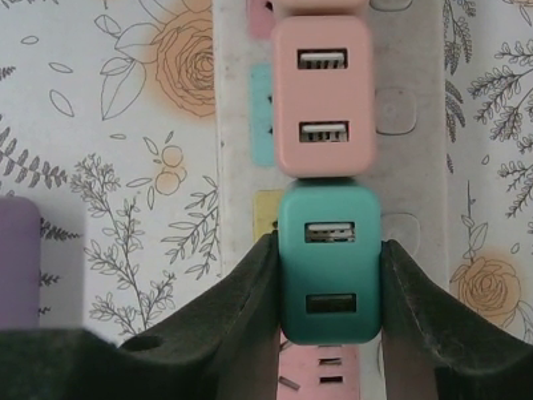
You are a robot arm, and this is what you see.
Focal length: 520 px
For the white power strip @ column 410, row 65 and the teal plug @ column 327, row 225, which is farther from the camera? The white power strip
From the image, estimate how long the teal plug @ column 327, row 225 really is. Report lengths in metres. 0.041 meters
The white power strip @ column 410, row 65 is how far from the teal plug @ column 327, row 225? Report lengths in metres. 0.074 meters
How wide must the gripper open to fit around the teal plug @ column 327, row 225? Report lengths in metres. 0.024 meters
